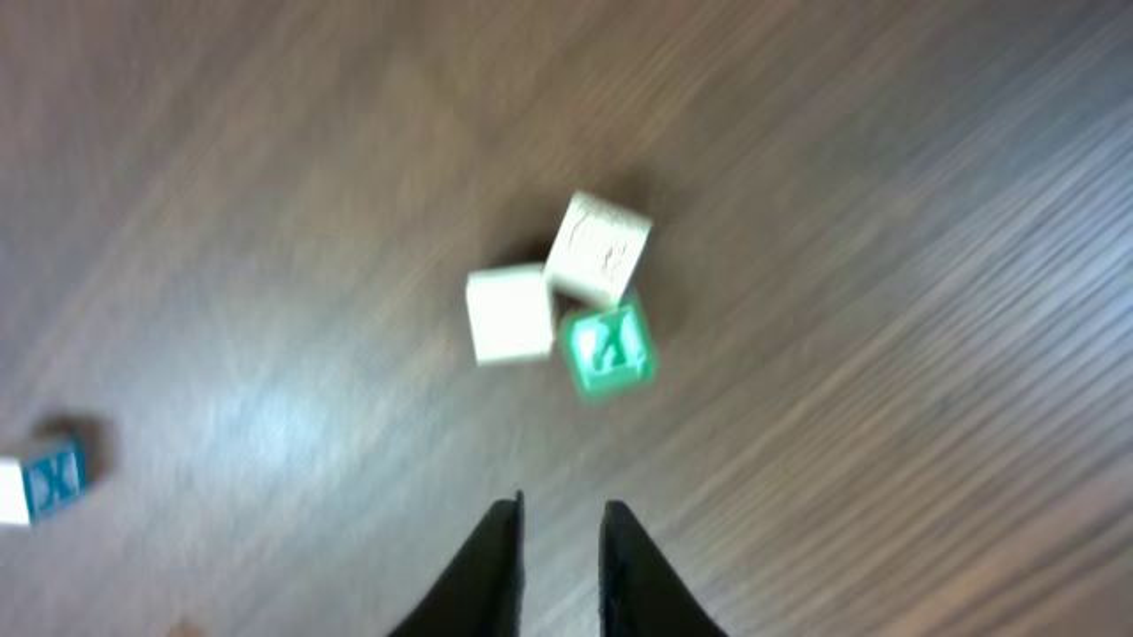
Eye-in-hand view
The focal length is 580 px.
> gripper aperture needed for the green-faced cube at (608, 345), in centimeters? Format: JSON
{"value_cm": 3.2}
